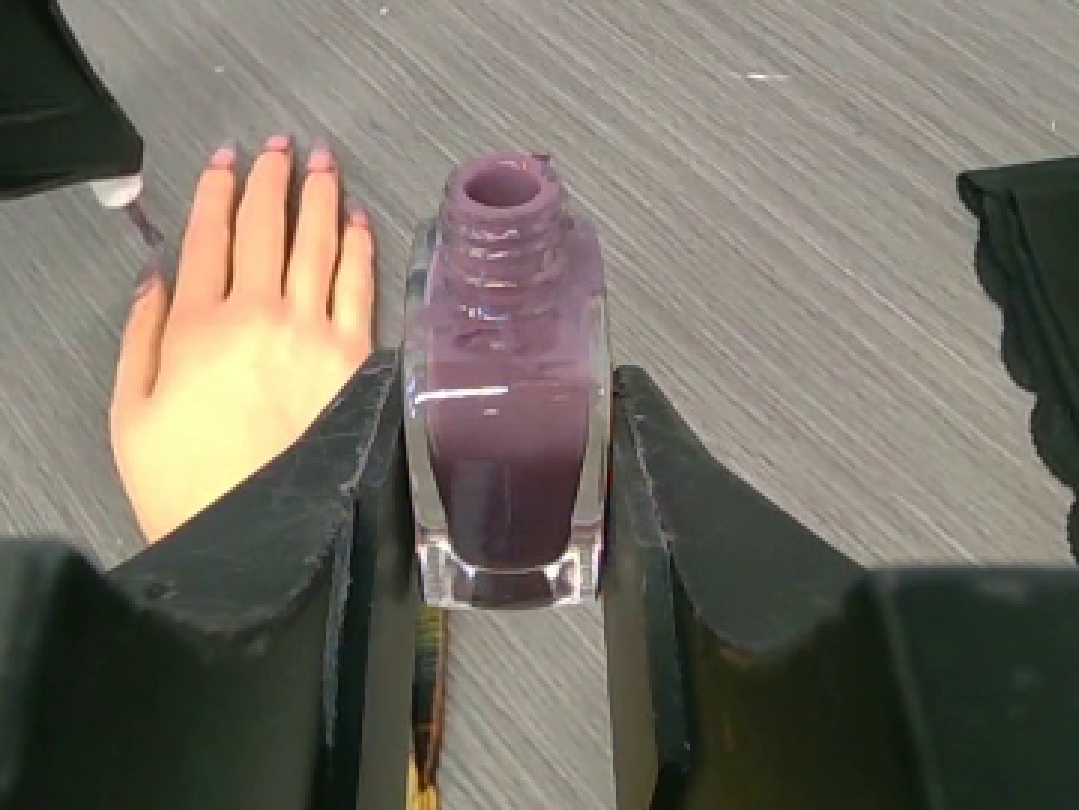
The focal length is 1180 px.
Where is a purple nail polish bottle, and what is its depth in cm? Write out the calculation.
Location: (506, 327)
Opposite edges: (508, 156), (508, 605)
Size in pixels = 605 − 156 = 449 px
Physical size ≈ 4.7 cm
Distance = focal length × physical size / size in pixels = 1180 × 4.7 / 449 = 12.4 cm
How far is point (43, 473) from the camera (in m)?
0.396
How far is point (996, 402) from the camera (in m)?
0.382
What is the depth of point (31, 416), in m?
0.408
